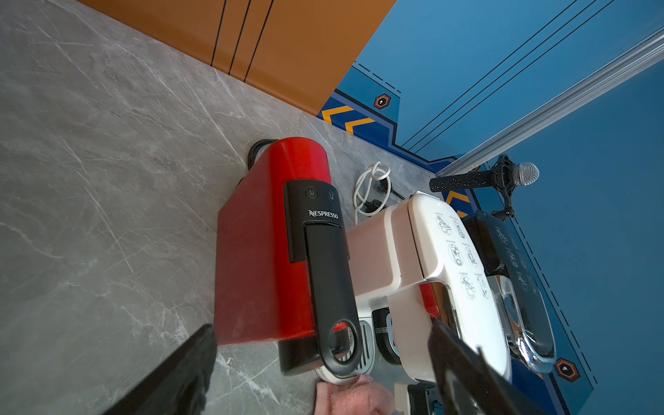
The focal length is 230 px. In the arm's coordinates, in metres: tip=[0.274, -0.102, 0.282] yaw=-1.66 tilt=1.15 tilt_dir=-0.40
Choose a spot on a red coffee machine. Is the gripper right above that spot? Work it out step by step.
Red coffee machine: at (284, 297)
Spot straight below the gripper: (200, 357)
Offset right in the picture ≈ 0.024 m
Offset up in the picture ≈ 0.035 m
Picture right, in the arm's axes = (cos(yaw), sin(yaw)) = (cos(-1.66), sin(-1.66)) = (-0.089, -0.996)
Picture up, in the arm's axes = (-sin(yaw), cos(yaw)) = (0.996, -0.089)
Move = offset right × picture right + offset up × picture up = 0.024 × (-0.089, -0.996) + 0.035 × (0.996, -0.089) = (0.033, -0.027) m
Target = tip + move = (0.274, -0.102) + (0.033, -0.027) = (0.307, -0.129) m
Length of the move = √(0.033² + (-0.027)²) = 0.043 m
Lined up (within 0.02 m)? 0.043 ≥ 0.02, so no
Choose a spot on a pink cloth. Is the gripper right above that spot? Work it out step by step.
Pink cloth: at (360, 398)
Spot straight below the gripper: (200, 357)
Offset right in the picture ≈ 0.215 m
Offset up in the picture ≈ -0.045 m
Picture right, in the arm's axes = (cos(yaw), sin(yaw)) = (cos(-1.66), sin(-1.66)) = (-0.089, -0.996)
Picture up, in the arm's axes = (-sin(yaw), cos(yaw)) = (0.996, -0.089)
Move = offset right × picture right + offset up × picture up = 0.215 × (-0.089, -0.996) + (-0.045) × (0.996, -0.089) = (-0.064, -0.210) m
Target = tip + move = (0.274, -0.102) + (-0.064, -0.210) = (0.210, -0.312) m
Length of the move = √((-0.064)² + (-0.210)²) = 0.220 m
Lined up (within 0.02 m)? 0.220 ≥ 0.02, so no
